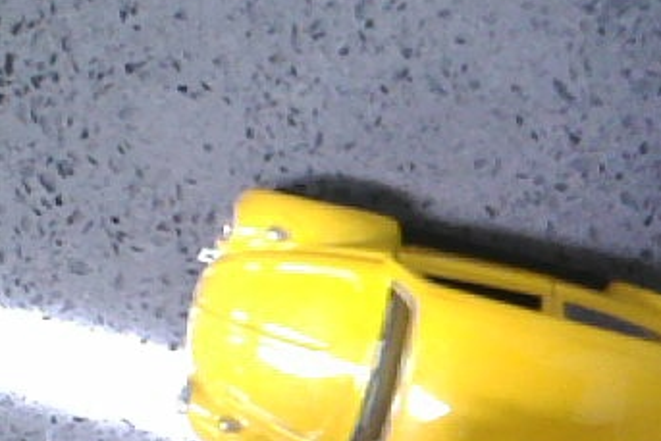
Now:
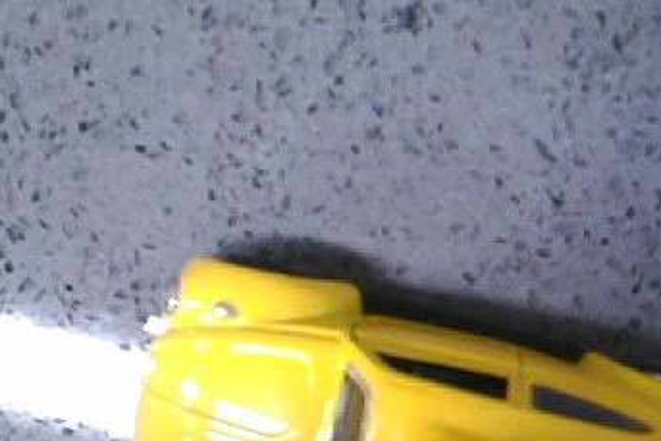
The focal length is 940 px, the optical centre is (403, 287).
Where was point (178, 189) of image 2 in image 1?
[217, 127]
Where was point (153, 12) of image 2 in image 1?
out of view
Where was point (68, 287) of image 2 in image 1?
[114, 220]
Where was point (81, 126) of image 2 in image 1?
[128, 67]
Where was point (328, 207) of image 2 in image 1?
[359, 144]
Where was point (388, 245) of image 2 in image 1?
[415, 180]
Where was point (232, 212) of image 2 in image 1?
[268, 149]
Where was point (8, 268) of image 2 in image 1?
[58, 202]
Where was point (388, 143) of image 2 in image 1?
[415, 83]
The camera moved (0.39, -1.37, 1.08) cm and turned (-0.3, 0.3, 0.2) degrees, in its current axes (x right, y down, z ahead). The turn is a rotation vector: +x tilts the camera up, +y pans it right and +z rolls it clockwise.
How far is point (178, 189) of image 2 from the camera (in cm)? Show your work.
Match in image 1: (217, 127)
Lens distortion: small
Without the rotation = (217, 127) rotated by (0.3, -0.3, -0.2) degrees = (211, 122)
Disparity in y = 122 - 189 = -67 px
Pixels from centre = 122 - 287 = -165 px
Depth = (focal length × move down - pixels from centre × move ahead) / disparity = (940 × (-1.37) - (-165) × 1.08) / (-67) = (-1287.8 - (-178.2)) / (-67) = -1109.6 / (-67) = 16.6 cm
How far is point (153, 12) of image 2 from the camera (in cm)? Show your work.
Match in image 1: out of view, so can't triangulate
Depth by eye ≈ 16.8 cm
